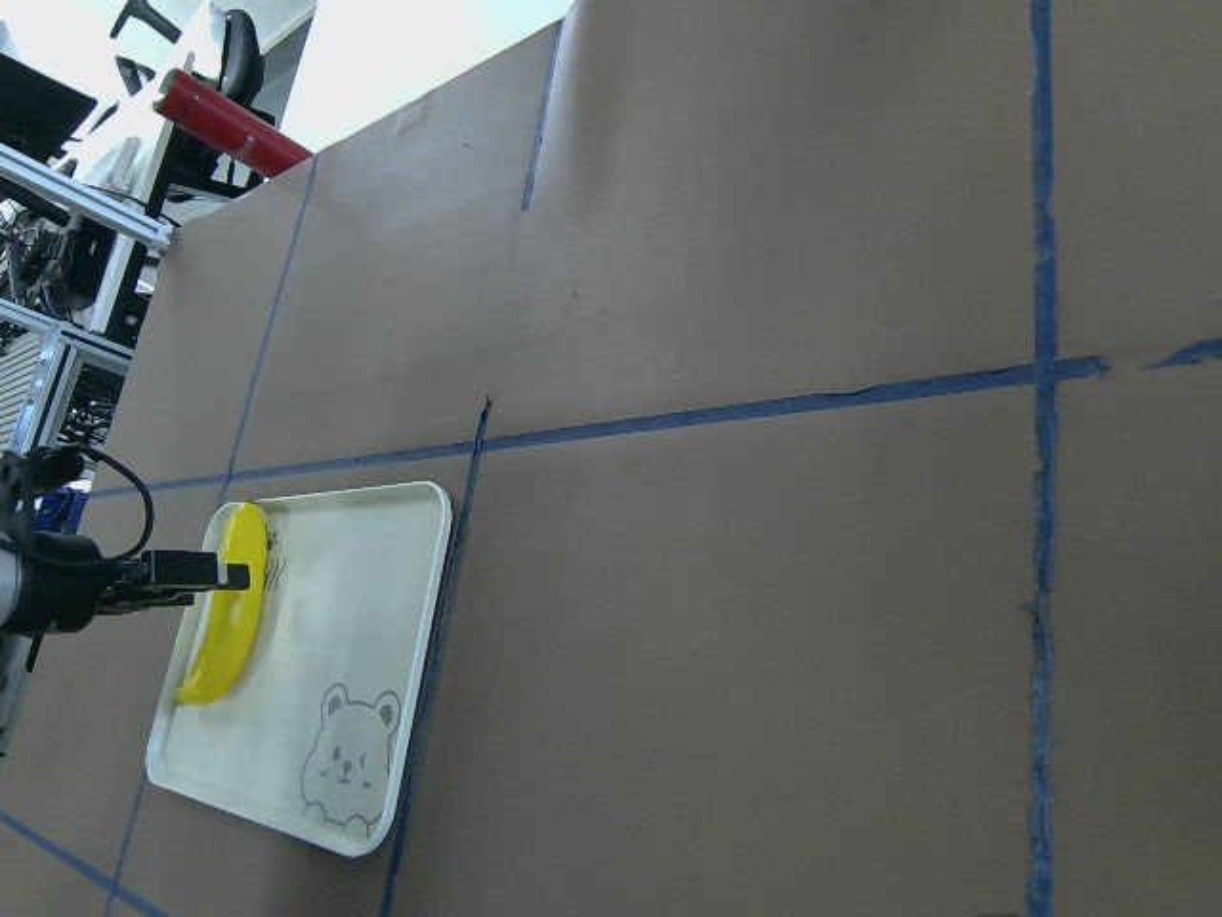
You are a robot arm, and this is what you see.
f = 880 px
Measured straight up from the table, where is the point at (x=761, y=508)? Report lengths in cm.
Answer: 0.0
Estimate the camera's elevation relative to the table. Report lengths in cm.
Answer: 40.2
